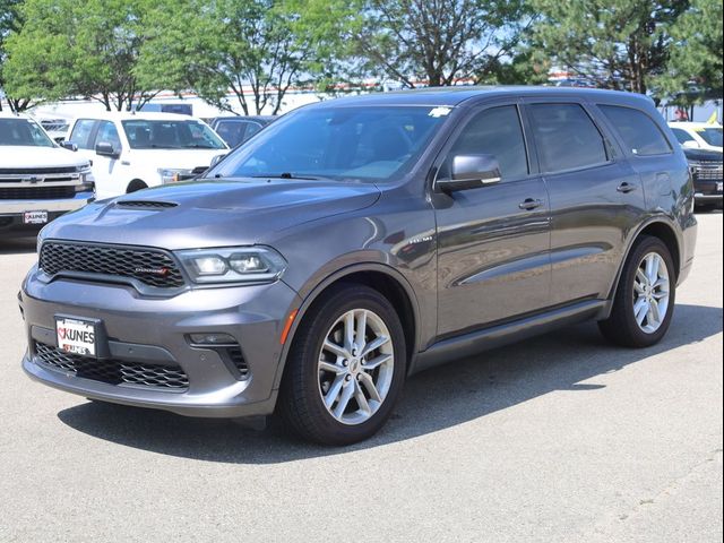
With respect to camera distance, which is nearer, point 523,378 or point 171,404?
point 171,404

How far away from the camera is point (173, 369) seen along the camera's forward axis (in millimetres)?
4797

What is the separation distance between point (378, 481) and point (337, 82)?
34.0m

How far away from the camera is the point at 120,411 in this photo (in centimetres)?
568

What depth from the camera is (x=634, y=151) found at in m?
7.30

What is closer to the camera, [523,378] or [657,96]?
[523,378]

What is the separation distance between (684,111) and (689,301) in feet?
105

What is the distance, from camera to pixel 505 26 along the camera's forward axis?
120 feet

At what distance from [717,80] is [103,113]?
10.4 metres

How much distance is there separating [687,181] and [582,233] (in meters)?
1.60

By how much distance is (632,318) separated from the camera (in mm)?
7094

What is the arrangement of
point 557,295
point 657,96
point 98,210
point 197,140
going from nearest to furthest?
point 98,210, point 557,295, point 197,140, point 657,96

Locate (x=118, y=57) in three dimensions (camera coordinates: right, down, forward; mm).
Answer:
(-9153, -8048, 39750)

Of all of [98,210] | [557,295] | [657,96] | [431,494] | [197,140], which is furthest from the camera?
[657,96]

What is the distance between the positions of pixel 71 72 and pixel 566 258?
3347cm

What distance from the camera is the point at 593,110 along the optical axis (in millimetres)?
7090

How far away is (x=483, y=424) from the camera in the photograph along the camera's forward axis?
5.46 meters

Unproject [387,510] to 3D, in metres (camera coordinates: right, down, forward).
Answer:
(0.10, 0.96, 4.25)

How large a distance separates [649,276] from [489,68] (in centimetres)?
3042

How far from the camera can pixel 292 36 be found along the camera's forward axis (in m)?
38.4

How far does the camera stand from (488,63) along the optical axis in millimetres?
36688

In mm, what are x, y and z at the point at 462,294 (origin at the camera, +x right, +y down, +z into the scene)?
(536, 124, 5668)

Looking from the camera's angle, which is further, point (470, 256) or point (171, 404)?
point (470, 256)
